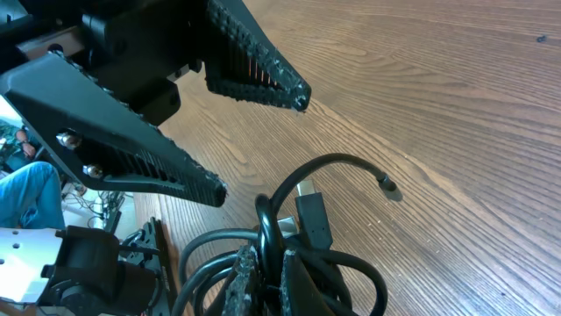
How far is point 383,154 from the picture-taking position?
0.367m

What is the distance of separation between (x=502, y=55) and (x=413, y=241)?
0.263m

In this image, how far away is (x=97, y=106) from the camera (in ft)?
0.319

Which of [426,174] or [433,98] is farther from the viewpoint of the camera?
[433,98]

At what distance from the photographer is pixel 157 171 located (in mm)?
120

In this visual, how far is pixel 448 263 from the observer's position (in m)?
0.265

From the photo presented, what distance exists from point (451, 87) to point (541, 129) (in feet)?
0.363

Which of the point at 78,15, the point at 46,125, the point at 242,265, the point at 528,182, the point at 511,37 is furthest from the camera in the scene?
the point at 511,37

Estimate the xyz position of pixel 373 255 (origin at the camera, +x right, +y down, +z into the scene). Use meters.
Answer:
(0.103, 0.107, 0.304)

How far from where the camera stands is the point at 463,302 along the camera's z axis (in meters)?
0.244

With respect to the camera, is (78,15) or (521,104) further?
(521,104)

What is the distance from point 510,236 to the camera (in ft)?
0.824

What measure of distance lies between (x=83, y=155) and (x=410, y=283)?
0.287 metres

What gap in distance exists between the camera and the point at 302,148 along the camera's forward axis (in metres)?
0.450

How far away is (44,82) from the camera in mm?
93

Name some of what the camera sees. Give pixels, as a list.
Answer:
- cables (269,220)
- flat plug (315,222)

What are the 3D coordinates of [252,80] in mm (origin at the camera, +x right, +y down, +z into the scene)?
(-14, -43, 160)

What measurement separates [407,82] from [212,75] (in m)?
0.333
